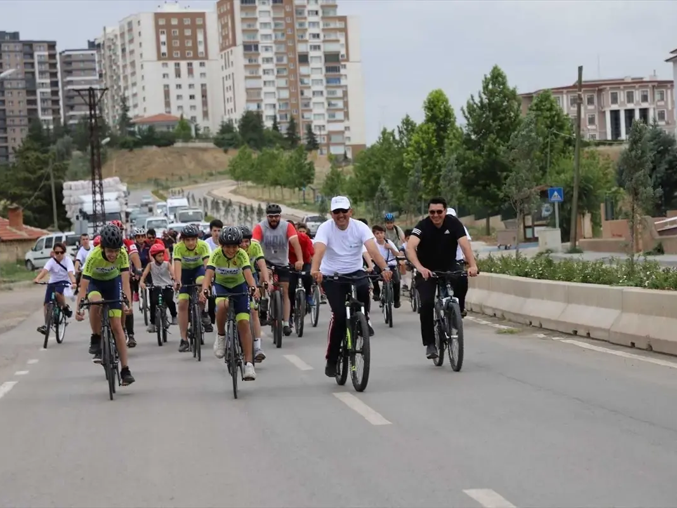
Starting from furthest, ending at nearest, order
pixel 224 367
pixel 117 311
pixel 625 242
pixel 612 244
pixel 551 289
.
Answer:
pixel 612 244 → pixel 625 242 → pixel 551 289 → pixel 224 367 → pixel 117 311

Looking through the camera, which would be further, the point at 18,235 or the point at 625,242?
the point at 18,235

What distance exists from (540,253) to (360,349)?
42.1 feet

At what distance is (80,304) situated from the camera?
12.1 m

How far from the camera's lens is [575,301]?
16.7 metres

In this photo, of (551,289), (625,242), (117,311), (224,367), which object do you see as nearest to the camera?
(117,311)

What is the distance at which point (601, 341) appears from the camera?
1530 cm

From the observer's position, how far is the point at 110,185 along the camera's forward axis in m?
77.9

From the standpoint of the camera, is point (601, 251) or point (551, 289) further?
point (601, 251)

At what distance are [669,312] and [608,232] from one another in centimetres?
4058

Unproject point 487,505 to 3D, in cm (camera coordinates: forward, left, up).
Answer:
(643, -83, -139)

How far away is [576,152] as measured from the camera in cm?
4837

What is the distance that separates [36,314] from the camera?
3288cm

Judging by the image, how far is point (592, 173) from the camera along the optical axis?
61.6 meters

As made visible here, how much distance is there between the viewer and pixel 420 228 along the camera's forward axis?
41.1 ft

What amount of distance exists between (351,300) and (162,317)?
26.7 ft

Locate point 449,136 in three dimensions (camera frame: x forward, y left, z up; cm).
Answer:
(7164, -686, 727)

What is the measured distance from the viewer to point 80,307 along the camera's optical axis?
40.2 feet

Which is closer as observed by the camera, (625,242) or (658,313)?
(658,313)

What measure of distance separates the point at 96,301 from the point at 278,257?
5.64 m

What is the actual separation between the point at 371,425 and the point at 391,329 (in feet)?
33.0

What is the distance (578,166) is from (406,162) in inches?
1107

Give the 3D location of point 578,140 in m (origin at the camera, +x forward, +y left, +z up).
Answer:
(48.65, -10.09, 4.75)
